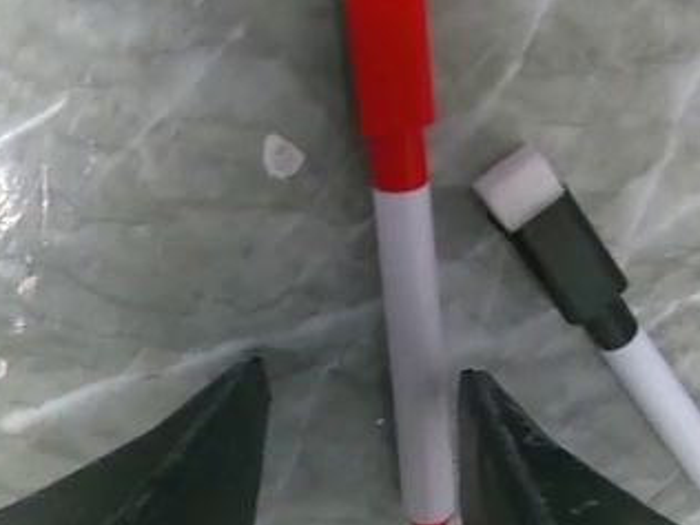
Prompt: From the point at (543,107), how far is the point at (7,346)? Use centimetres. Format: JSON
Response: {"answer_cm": 9.8}

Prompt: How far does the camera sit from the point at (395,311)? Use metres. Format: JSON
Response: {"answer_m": 0.150}

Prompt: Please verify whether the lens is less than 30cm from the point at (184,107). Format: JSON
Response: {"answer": true}

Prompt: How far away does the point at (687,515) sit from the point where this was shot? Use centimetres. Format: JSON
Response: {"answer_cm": 18.6}

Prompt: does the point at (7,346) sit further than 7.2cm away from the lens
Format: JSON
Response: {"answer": true}

